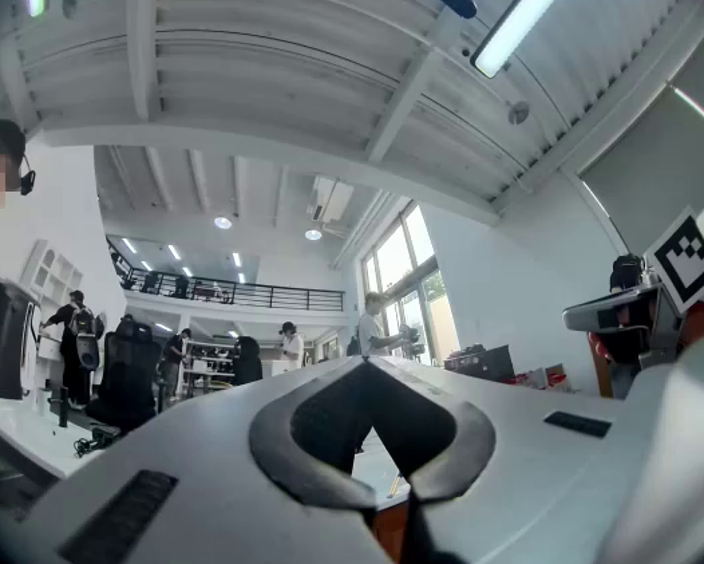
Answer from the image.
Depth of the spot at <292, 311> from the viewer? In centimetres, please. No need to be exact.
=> Maybe 699 cm.
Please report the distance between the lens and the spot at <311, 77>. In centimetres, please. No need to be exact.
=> Roughly 106 cm.
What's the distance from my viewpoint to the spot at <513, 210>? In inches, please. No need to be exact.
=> Estimated at 87 in.
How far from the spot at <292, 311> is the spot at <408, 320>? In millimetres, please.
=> Looks like 4027 mm.
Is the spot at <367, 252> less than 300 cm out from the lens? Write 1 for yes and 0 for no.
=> 0
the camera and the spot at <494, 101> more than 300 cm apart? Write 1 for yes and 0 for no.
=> 0
